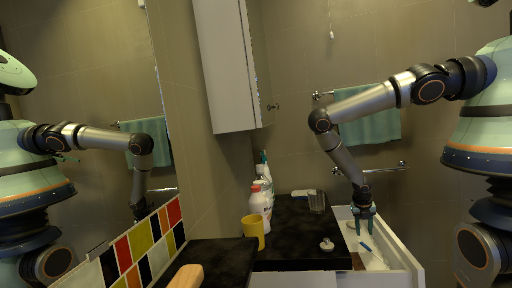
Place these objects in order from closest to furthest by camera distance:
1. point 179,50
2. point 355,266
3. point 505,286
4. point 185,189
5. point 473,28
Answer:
point 185,189 < point 179,50 < point 505,286 < point 355,266 < point 473,28

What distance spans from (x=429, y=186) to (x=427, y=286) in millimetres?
544

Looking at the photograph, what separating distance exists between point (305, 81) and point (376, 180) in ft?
2.049

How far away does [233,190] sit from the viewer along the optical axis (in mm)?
846

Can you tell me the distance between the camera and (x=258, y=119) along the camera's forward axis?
67.5 centimetres

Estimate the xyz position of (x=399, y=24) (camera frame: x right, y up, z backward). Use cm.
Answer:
(66.9, 55.7, -108.4)

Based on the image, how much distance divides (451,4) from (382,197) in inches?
37.09

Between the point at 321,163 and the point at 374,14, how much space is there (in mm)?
755

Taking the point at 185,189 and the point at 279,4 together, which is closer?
the point at 185,189

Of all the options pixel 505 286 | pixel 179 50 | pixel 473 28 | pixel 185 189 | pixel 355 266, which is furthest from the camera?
pixel 473 28

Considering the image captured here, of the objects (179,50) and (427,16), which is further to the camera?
(427,16)

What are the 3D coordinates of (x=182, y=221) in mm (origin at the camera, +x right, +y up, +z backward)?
(-149, -157, -472)

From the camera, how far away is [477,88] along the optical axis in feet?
1.983

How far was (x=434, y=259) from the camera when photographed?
120.0 cm

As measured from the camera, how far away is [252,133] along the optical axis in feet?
4.143

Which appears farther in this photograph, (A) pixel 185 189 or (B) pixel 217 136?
(B) pixel 217 136

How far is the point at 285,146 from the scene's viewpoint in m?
1.244

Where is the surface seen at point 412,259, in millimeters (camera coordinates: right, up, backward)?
(462, -341, -686)

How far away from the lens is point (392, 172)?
117.6cm

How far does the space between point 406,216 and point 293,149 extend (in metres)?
0.669

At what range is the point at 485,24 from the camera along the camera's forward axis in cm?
103.2

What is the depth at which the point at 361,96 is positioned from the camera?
68.7cm

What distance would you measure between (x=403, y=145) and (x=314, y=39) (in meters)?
0.685
